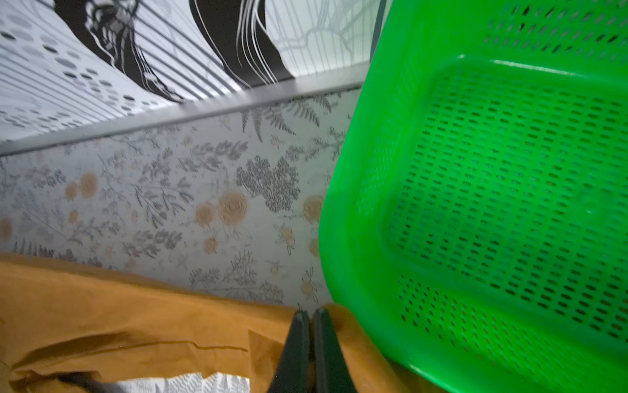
Report the depth value at the spot at pixel <139, 125>. Measure in centimeters. Roughly is fine. Leave out the unit.
=> 35
Report the depth value at the spot at pixel <95, 207>. Measure in centimeters. Roughly is fine. Leave out the unit.
=> 34
Report the depth value at the spot at pixel <121, 252>. Measure in centimeters. Roughly is fine. Leave out the unit.
=> 32
